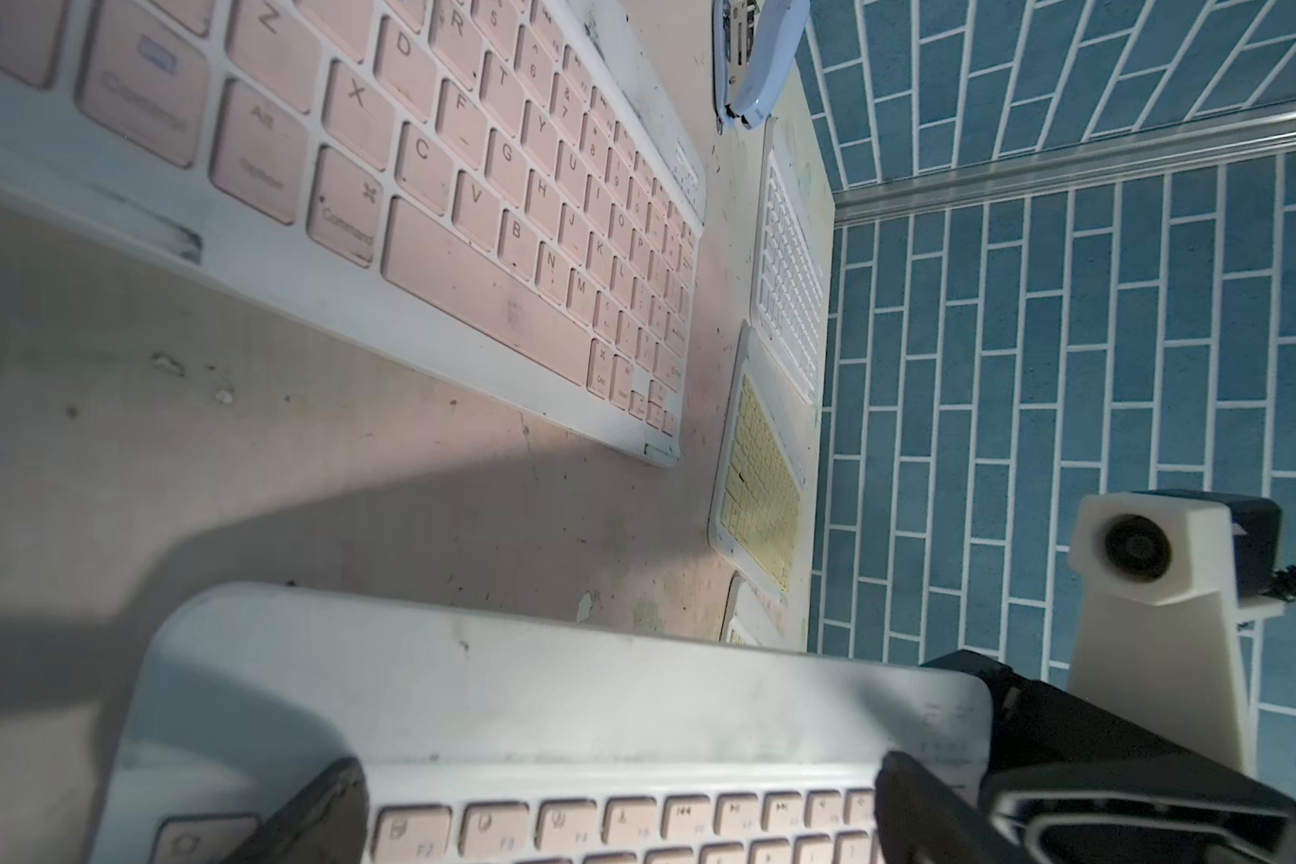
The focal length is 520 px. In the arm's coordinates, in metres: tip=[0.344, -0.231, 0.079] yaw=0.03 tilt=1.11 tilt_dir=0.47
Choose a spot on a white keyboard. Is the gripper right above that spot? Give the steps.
White keyboard: at (372, 147)
Spot straight below the gripper: (521, 724)
Gap right in the picture: about -0.004 m
Gap up in the picture: about 0.113 m
Picture right, in the arm's axes = (cos(yaw), sin(yaw)) = (cos(0.03), sin(0.03)) = (1.000, 0.030)
Picture up, in the arm's axes = (-sin(yaw), cos(yaw)) = (-0.030, 1.000)
Move = gap right * picture right + gap up * picture up = -0.004 * (1.000, 0.030) + 0.113 * (-0.030, 1.000) = (-0.007, 0.113) m
Target = tip + move = (0.344, -0.231) + (-0.007, 0.113) = (0.337, -0.118) m
Length of the move = sqrt((-0.007)^2 + 0.113^2) = 0.113 m
Lined up (within 0.02 m)? 0.113 >= 0.02, so no
